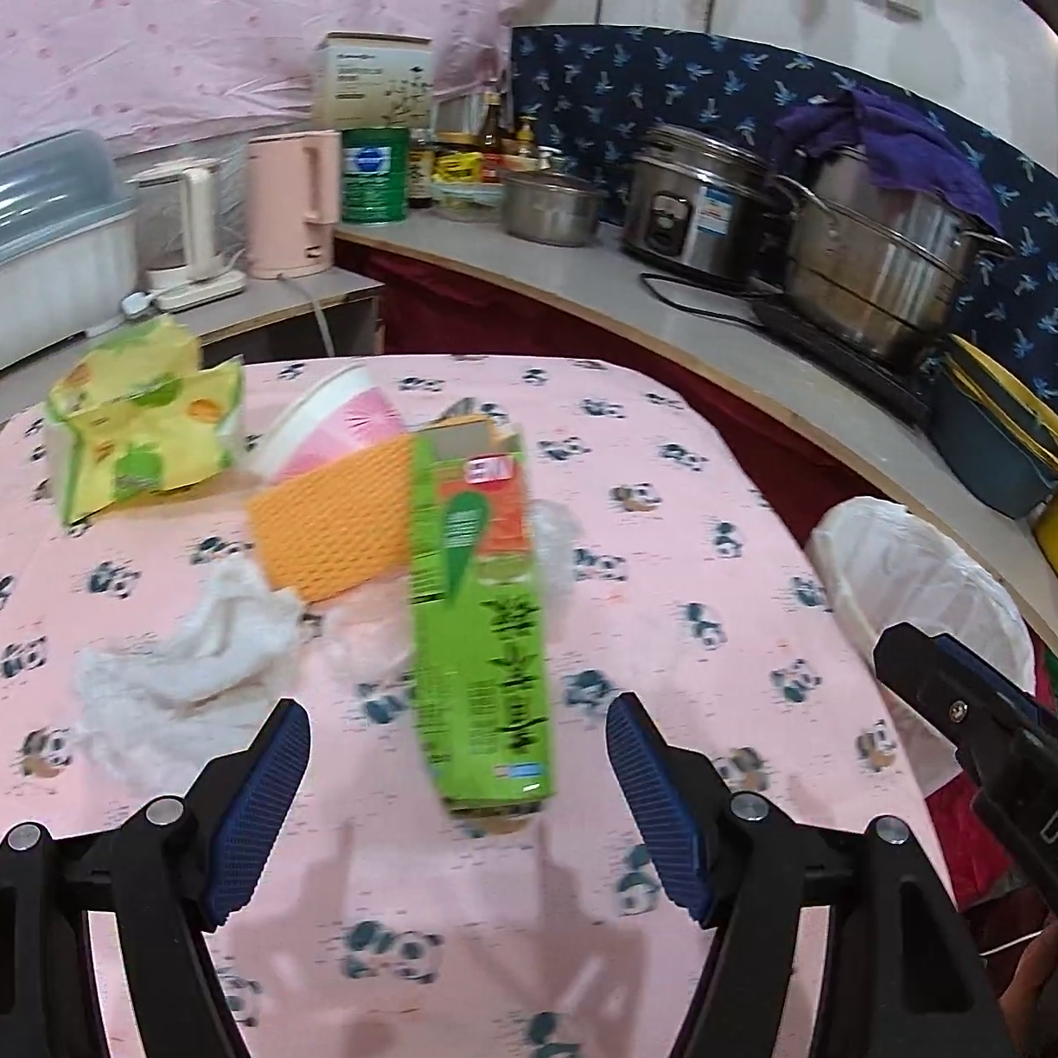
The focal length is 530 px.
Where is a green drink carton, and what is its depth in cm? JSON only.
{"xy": [474, 583], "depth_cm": 21.8}
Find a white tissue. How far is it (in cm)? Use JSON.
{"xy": [186, 700], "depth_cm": 19.3}
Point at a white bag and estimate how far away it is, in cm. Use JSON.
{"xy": [887, 567], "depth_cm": 38.9}
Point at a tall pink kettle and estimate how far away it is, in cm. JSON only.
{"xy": [291, 169], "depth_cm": 60.3}
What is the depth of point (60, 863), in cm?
6.0
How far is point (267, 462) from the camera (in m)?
0.27
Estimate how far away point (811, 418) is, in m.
0.42
